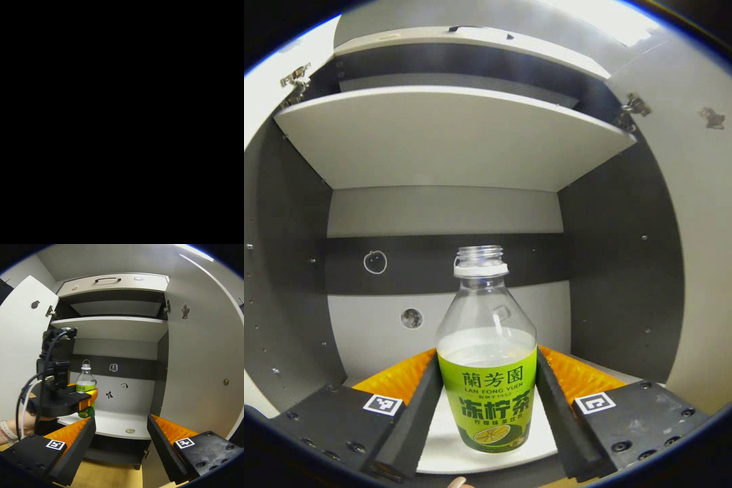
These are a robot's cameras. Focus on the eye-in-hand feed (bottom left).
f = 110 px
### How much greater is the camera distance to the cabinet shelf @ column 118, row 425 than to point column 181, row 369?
182 mm.

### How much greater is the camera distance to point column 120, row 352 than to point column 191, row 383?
431 mm.

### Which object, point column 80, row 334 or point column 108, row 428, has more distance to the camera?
Point column 80, row 334.

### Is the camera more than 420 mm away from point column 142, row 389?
Yes.

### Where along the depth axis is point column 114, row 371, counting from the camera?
601 mm.

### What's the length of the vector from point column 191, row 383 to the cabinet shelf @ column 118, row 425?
367 mm.

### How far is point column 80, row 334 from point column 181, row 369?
521 mm.

